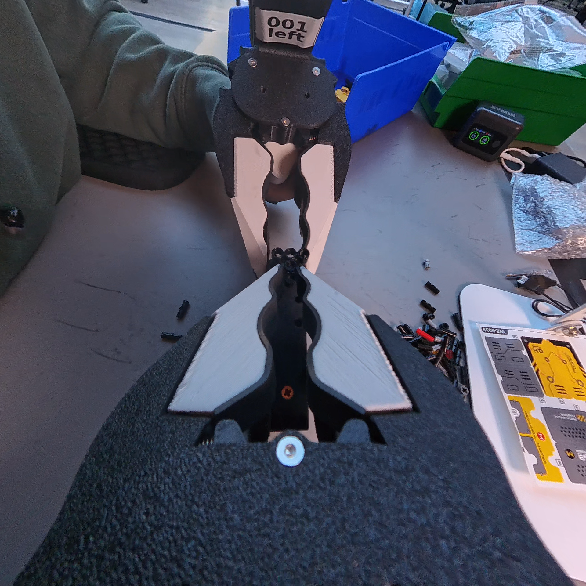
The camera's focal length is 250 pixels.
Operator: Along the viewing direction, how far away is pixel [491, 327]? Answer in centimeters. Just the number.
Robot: 24.3
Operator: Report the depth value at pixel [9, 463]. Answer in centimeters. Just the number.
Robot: 15.5
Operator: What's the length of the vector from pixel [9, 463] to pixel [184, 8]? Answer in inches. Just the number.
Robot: 149.5
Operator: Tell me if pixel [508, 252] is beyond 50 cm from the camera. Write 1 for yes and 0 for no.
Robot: 0
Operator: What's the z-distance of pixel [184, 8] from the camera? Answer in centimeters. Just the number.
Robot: 242.3
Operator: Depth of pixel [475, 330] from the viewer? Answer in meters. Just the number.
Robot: 0.245
